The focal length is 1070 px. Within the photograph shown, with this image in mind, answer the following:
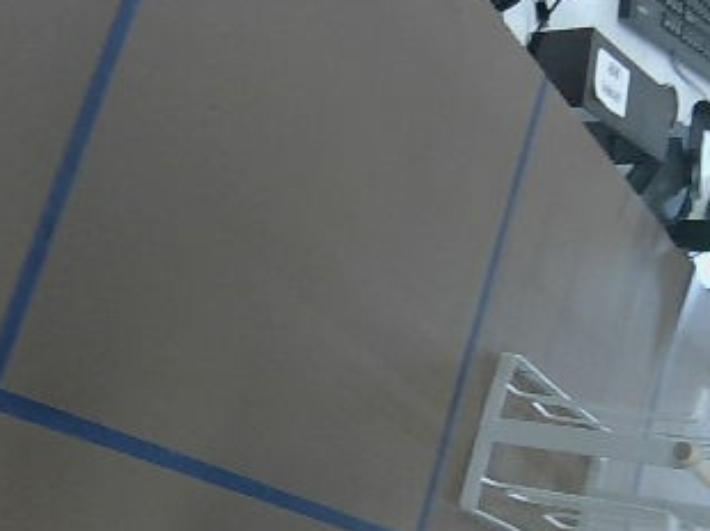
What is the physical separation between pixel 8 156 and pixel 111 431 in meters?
0.147

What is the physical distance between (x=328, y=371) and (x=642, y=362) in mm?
539

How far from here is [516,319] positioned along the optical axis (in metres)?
0.883

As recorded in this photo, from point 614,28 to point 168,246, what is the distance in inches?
32.45

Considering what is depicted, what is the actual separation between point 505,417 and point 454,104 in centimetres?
26.2

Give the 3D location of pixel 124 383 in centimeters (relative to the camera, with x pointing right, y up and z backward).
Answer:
(-11.8, -6.1, -54.9)

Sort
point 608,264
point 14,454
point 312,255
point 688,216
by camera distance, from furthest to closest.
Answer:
1. point 688,216
2. point 608,264
3. point 312,255
4. point 14,454

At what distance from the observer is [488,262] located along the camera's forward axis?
839mm

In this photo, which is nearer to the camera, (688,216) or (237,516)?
(237,516)

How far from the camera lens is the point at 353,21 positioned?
2.250 ft

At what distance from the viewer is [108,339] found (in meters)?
0.540

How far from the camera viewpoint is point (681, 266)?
46.72 inches

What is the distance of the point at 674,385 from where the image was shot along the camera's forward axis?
1195mm

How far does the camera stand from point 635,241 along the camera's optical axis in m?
1.073

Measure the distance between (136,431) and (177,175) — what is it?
0.137 metres

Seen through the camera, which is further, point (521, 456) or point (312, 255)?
point (521, 456)

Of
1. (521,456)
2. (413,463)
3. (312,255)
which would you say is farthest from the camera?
(521,456)

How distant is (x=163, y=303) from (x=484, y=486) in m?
0.387

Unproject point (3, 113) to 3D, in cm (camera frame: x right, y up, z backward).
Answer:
(-15.7, 6.8, -48.8)

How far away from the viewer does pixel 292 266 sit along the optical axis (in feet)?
2.136

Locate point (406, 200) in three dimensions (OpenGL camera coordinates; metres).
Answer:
(0.036, 0.045, -0.744)

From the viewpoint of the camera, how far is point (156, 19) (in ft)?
1.824
